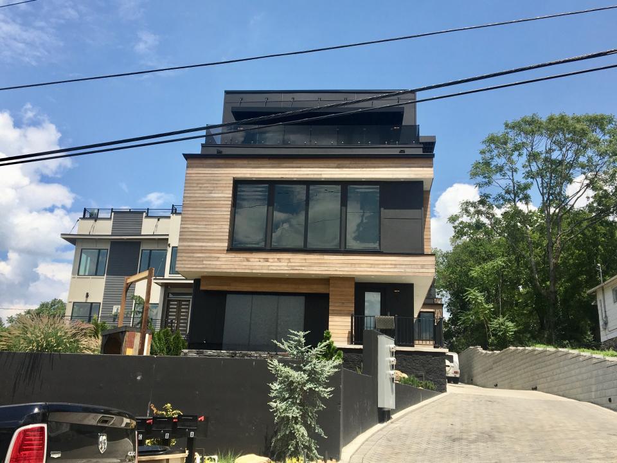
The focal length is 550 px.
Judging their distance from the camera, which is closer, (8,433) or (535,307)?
(8,433)

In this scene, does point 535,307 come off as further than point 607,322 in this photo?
Yes

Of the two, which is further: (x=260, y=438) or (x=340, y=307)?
(x=340, y=307)

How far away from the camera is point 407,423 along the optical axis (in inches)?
546

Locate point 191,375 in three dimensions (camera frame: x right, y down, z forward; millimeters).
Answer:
(-2160, 2657, 10148)

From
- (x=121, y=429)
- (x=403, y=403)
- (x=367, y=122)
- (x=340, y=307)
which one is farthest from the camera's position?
(x=367, y=122)

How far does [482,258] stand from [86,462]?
52324mm

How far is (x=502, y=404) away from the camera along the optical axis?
17219 millimetres

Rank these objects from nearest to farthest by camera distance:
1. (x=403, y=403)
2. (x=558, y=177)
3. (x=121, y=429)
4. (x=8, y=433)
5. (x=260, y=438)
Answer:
(x=8, y=433)
(x=121, y=429)
(x=260, y=438)
(x=403, y=403)
(x=558, y=177)

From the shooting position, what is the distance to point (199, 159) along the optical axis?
22.5 m

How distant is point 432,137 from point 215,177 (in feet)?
31.0

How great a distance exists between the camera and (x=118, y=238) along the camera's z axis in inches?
1427

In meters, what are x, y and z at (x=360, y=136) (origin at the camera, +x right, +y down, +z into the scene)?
(2.19, -4.03, 23.30)

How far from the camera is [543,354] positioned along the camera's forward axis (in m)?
24.7

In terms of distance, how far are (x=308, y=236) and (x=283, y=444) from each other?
1262 centimetres

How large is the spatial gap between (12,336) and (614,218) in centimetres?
3895

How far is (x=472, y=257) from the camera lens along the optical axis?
5628 cm

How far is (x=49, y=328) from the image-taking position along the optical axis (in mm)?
11406

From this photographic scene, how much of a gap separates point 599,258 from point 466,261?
1968 centimetres

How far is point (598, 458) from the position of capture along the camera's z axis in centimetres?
998

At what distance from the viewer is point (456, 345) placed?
5875 cm

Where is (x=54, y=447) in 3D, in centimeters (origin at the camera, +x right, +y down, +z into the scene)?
(-186, 158, 404)

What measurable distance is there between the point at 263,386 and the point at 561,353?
656 inches
